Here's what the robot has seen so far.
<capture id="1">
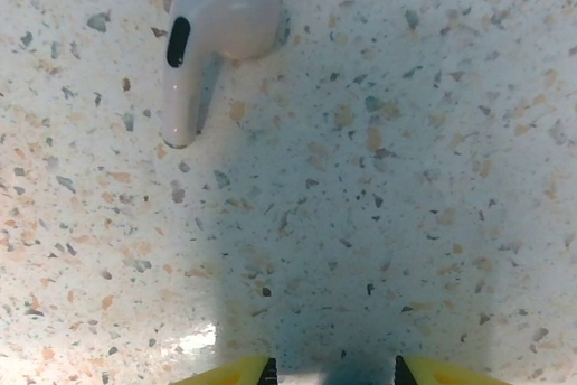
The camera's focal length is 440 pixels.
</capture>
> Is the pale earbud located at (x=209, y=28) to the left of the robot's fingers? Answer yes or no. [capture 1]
yes
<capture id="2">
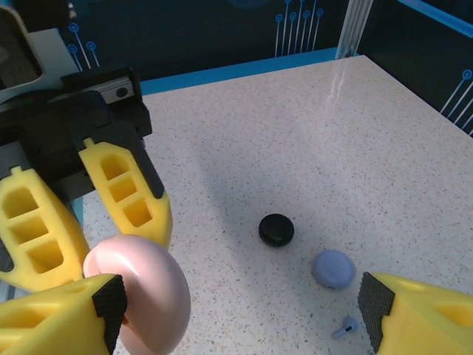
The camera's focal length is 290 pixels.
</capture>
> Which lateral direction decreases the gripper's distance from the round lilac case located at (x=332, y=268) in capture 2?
right
